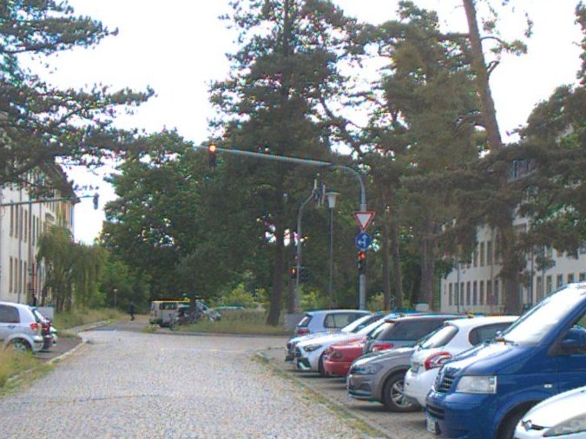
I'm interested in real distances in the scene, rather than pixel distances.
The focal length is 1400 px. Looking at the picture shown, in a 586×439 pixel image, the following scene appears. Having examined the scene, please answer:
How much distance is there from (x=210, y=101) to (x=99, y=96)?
22.6m

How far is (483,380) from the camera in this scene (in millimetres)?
14113

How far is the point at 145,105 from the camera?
59111 millimetres

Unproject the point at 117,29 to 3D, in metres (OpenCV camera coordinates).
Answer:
(-7.42, -7.65, 59.43)

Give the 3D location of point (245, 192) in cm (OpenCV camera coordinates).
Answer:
(-265, -143, 7797)

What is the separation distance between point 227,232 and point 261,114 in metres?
6.72

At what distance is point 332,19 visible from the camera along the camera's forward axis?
78815mm

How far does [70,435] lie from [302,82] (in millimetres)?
61511

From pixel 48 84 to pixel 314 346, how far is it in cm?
3211

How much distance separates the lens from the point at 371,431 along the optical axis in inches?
743

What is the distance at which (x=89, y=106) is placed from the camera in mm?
57612

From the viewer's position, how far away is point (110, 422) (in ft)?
59.5

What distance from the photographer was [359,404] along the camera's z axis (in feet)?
77.5

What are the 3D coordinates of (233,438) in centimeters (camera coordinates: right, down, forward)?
(-70, 243, 1618)

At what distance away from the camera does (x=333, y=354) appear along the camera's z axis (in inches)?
1120

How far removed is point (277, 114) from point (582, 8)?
1632 inches

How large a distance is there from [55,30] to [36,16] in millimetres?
998

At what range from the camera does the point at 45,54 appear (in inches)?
2279
